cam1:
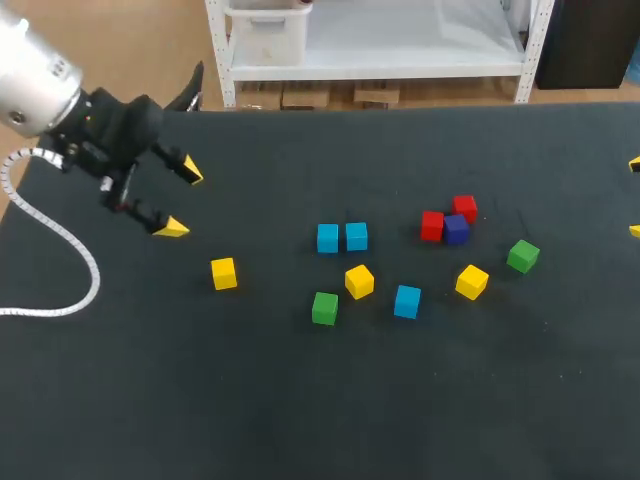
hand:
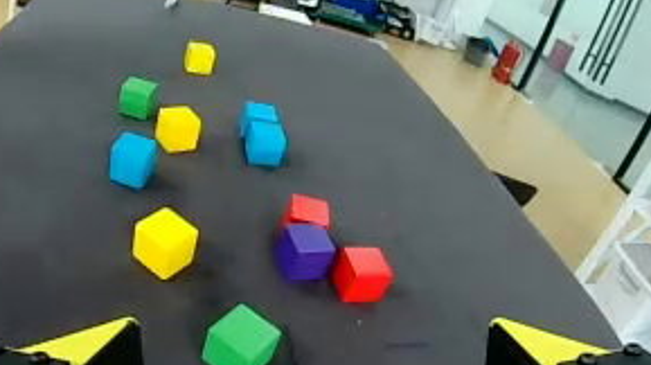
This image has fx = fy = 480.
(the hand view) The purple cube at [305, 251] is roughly 40 mm across.
